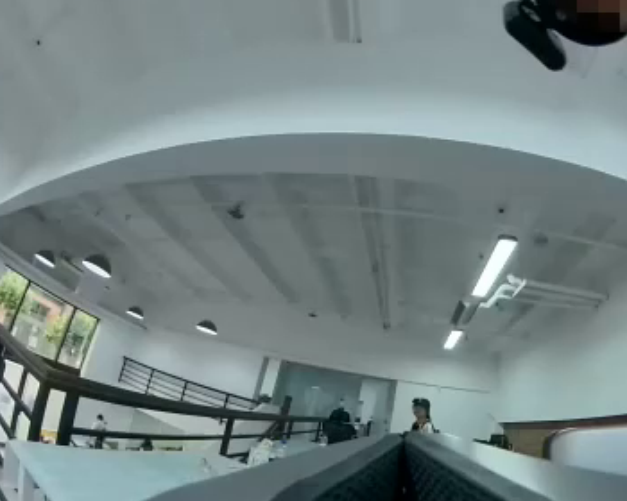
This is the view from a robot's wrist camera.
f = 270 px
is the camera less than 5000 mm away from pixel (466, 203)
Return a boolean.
True
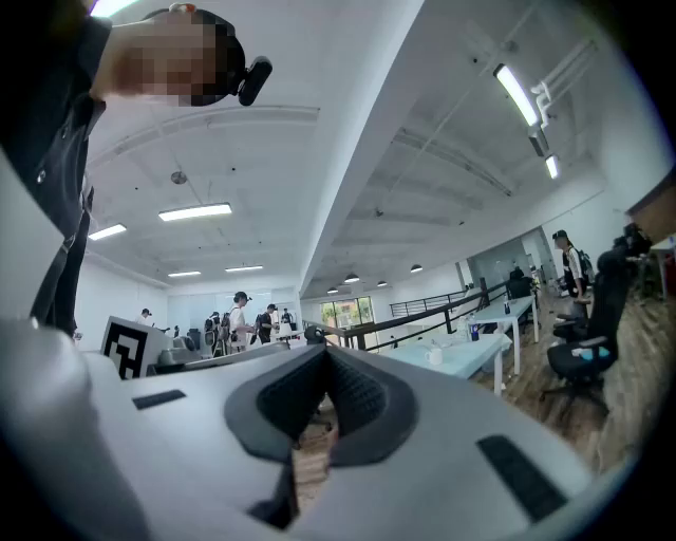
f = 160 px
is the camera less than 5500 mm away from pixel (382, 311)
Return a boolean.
False
